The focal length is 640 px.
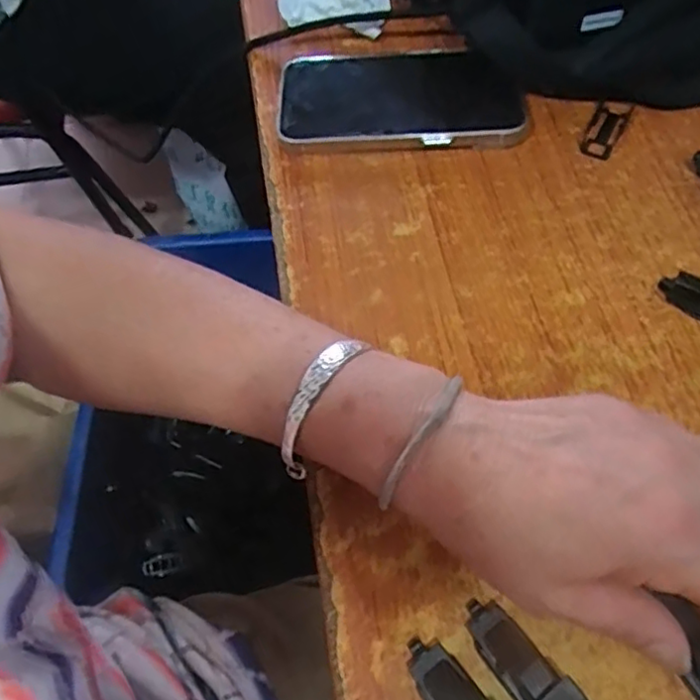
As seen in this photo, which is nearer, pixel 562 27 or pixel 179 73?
pixel 562 27

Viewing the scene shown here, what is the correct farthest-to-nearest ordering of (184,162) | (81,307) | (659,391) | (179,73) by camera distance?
(184,162) > (179,73) > (659,391) > (81,307)

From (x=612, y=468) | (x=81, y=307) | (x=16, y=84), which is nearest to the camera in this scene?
(x=612, y=468)

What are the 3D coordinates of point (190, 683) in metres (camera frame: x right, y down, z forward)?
(-0.093, 0.195, 0.371)

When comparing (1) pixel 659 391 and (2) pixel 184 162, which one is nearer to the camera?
(1) pixel 659 391

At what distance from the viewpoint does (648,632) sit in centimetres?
23.2

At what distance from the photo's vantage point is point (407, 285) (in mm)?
340

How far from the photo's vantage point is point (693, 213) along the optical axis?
35.1 cm

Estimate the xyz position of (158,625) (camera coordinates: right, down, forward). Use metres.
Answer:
(-0.121, 0.173, 0.400)

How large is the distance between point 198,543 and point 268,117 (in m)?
0.454

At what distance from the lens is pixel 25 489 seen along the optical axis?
586 mm

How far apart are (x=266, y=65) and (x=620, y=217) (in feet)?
0.822

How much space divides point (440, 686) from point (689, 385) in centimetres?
18.1

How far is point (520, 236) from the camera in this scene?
34.9 cm

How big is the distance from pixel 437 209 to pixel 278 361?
15.9 centimetres

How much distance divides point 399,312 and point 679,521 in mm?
169

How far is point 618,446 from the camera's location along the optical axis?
0.721ft

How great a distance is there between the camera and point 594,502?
8.18 inches

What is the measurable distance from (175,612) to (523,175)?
0.348 m

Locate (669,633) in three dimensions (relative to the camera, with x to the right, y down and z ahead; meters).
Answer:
(0.117, 0.103, 0.232)

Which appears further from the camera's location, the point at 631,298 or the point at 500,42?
the point at 500,42

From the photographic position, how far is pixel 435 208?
1.186 ft

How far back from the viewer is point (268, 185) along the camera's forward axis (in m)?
0.375
